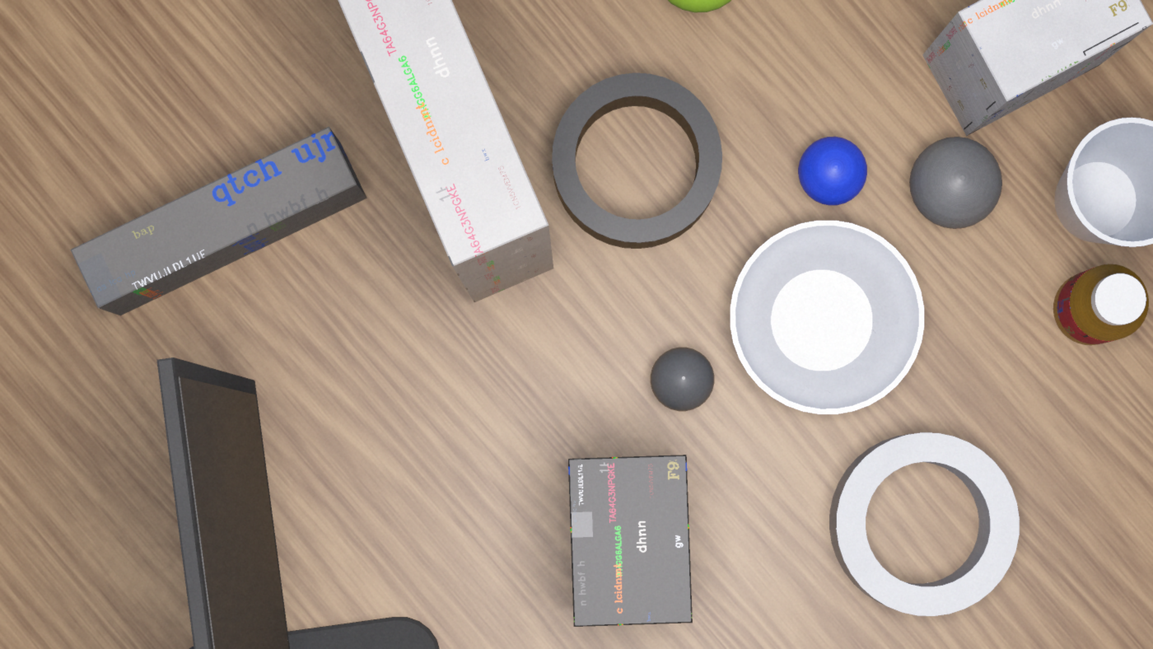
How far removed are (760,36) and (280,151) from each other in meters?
0.316

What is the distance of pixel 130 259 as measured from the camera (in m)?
1.627

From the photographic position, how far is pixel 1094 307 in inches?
63.65

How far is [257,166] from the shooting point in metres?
1.630

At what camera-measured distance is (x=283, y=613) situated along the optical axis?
1.581m

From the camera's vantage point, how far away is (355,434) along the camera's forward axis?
1704 mm

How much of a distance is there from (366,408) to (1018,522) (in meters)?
0.409

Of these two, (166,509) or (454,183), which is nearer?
(454,183)

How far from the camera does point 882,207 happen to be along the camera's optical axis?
171.2 cm

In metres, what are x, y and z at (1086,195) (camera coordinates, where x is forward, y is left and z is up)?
(1.708, -0.320, 0.081)

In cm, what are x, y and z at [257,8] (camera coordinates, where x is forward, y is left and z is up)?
(171.8, 20.1, 19.9)

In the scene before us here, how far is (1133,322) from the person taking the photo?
162.9 centimetres

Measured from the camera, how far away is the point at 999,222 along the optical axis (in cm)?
171.1

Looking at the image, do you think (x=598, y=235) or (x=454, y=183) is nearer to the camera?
(x=454, y=183)

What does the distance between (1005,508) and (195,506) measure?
57.6cm

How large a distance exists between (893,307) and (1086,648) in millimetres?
244
